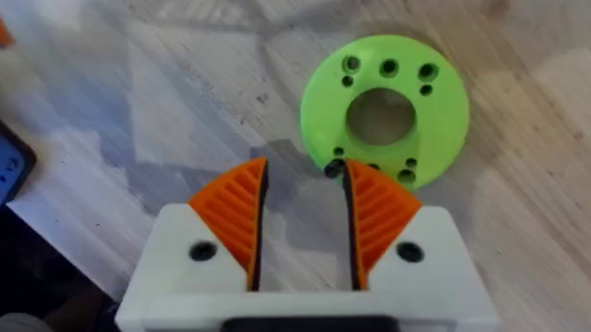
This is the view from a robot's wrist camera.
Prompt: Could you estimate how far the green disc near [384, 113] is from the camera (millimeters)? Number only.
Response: 205

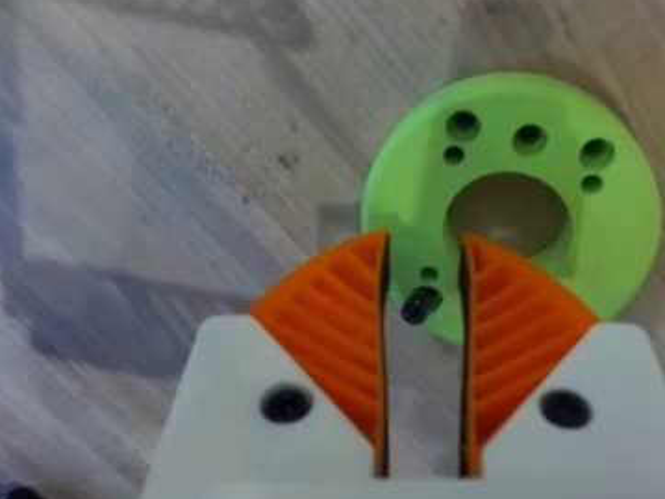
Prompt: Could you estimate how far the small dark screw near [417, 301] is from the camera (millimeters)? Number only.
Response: 200

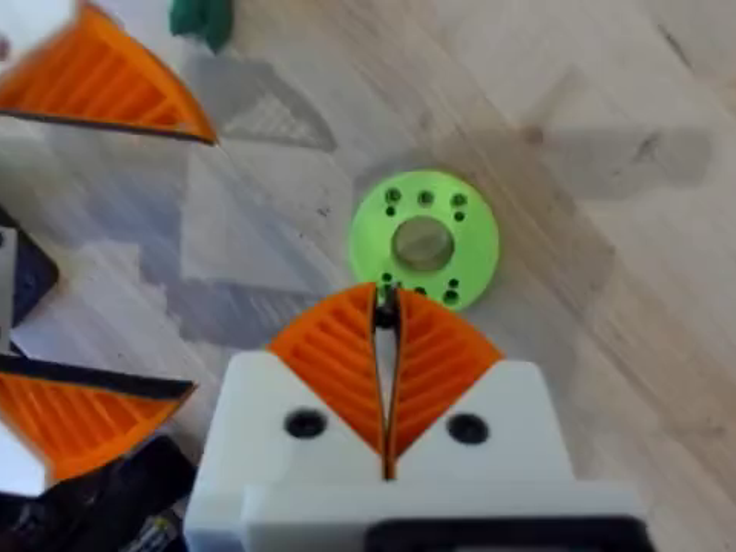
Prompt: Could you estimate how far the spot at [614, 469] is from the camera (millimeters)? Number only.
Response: 367

